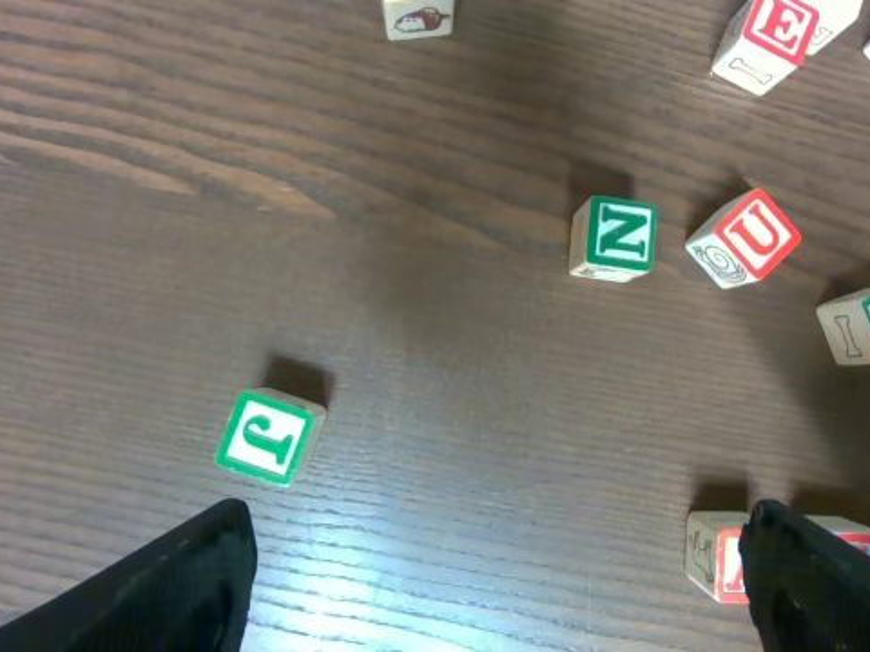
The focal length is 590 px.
Measured directly from the gripper's fingertips, is the block at (745, 241) more than 80 millimeters away?
Yes.
In this photo, is the cube at (617, 223) on the left or the right side of the gripper?
Right.
